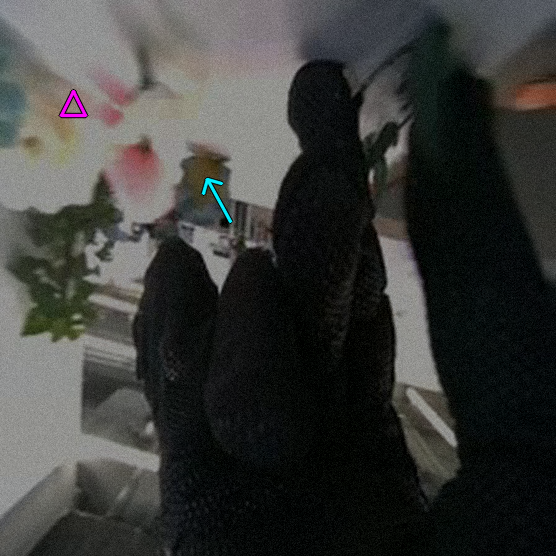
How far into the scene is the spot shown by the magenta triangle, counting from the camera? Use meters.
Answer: Approx. 0.143 m
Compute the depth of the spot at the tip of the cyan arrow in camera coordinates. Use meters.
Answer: Approx. 0.213 m
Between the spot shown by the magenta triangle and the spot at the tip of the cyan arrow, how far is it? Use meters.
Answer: Approx. 0.087 m
